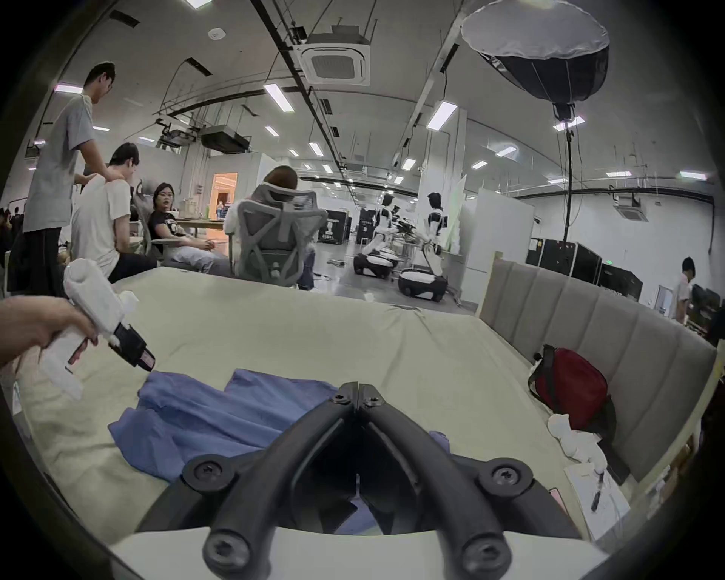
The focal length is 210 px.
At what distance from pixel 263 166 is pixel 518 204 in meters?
7.183

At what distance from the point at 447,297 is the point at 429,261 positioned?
2.383 feet

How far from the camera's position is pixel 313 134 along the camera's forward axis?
6.189m

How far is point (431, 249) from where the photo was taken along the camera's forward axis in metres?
2.966

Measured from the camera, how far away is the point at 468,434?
13.42 inches

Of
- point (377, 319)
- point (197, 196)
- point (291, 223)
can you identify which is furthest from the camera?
point (197, 196)

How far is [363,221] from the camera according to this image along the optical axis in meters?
7.332

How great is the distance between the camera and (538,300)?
0.650 metres

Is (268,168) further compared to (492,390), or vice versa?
(268,168)

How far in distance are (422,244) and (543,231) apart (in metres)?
6.109

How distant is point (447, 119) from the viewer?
10.272ft

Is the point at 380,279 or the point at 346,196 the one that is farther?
the point at 346,196

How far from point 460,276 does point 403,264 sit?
1.444 metres

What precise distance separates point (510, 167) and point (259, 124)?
939.7 centimetres

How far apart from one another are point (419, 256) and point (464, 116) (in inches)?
191.62

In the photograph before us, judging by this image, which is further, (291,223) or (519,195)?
(519,195)

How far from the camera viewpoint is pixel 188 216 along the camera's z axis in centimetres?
182.2

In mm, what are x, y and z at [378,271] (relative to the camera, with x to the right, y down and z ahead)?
(284, -339, 3810)

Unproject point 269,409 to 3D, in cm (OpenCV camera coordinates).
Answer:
(-17.3, 22.2, 33.6)

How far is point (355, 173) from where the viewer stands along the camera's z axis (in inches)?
306.77

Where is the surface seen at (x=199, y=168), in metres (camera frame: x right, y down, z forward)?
(-5.660, -4.214, 5.218)

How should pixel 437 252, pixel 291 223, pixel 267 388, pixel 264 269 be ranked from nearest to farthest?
pixel 267 388, pixel 291 223, pixel 264 269, pixel 437 252

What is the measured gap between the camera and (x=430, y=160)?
16.969 feet
